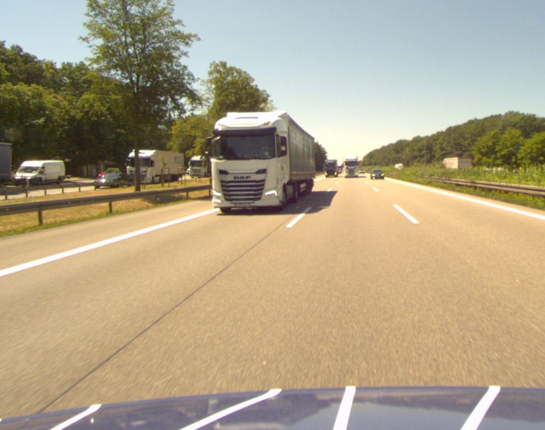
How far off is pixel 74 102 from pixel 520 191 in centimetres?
6654

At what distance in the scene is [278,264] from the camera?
770cm

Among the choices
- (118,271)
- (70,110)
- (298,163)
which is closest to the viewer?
(118,271)

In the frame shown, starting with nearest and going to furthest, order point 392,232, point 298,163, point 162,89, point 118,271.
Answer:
1. point 118,271
2. point 392,232
3. point 298,163
4. point 162,89

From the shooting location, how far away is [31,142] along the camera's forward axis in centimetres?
5295

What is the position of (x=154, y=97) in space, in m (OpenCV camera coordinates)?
(-7.20, -7.62, 28.57)

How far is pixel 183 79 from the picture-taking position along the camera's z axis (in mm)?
31143

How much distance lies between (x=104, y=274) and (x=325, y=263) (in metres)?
3.69

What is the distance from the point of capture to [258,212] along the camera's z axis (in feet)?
56.4

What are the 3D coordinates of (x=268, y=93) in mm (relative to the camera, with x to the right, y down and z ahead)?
(-127, -13233, 45820)

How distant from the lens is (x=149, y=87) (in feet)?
94.7

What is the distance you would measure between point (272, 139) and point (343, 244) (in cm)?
852

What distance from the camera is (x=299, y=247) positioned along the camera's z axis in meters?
9.21

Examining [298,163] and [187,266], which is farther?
[298,163]

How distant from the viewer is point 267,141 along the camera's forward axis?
55.4ft

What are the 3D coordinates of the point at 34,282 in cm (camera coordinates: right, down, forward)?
(-365, 103, 776)

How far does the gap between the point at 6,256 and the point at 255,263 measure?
5.77 m

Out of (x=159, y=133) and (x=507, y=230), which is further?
(x=159, y=133)

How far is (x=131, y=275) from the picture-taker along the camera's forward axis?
771cm

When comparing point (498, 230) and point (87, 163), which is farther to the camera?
point (87, 163)

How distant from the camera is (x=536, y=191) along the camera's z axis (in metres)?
14.3

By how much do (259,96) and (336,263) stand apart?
3984 cm

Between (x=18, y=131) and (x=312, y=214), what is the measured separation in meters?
47.2
